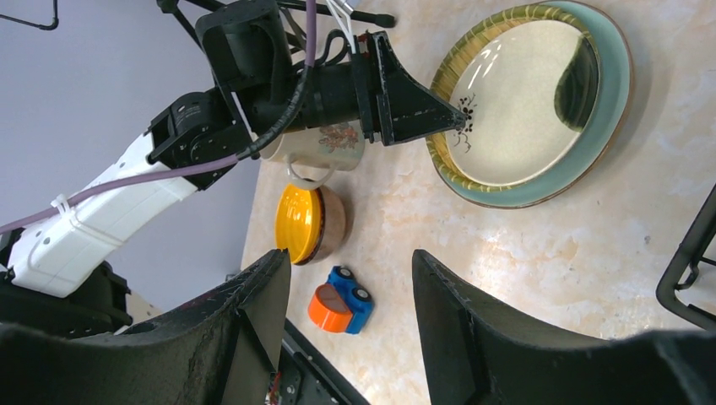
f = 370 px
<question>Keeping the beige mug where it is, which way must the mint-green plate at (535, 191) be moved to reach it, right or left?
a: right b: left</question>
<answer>b: left</answer>
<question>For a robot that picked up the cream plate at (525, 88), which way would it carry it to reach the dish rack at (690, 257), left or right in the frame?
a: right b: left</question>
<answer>a: right</answer>
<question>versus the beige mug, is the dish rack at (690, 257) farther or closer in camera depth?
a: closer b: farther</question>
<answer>a: closer</answer>
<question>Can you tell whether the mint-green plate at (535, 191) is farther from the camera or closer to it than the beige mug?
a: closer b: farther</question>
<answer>a: closer</answer>
